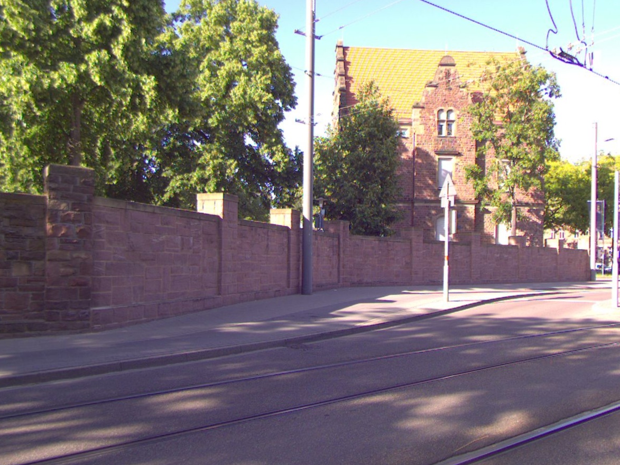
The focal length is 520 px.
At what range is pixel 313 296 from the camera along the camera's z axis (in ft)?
50.1

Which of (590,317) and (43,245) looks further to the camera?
(590,317)

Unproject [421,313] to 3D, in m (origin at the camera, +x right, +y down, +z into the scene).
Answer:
(2.90, 2.02, 13.44)

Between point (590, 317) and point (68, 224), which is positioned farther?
point (590, 317)

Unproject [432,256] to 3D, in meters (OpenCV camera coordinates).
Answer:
(6.03, 1.13, 25.49)

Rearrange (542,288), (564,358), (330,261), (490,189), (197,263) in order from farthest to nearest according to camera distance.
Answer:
1. (490,189)
2. (542,288)
3. (330,261)
4. (197,263)
5. (564,358)

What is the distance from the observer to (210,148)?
3234 centimetres

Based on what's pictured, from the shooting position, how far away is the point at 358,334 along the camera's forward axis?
32.6 ft

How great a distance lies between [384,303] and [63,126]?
13.7m

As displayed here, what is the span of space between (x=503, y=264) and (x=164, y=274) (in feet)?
77.2

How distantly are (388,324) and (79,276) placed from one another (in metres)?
6.25

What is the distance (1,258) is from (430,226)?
38.1 meters

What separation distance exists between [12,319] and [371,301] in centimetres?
910

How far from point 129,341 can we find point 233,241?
5.72 meters

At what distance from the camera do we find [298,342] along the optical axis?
29.6 feet

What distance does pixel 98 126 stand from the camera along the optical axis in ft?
66.4

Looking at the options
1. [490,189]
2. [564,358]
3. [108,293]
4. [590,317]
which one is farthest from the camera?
[490,189]

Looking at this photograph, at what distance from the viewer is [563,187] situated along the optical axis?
59434 mm

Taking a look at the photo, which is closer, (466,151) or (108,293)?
(108,293)

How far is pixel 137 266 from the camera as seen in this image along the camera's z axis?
10.2 m

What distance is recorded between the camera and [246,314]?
11288 mm

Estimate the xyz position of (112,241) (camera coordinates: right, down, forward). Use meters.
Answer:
(-3.65, 0.17, 9.65)

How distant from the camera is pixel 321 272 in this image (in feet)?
64.2
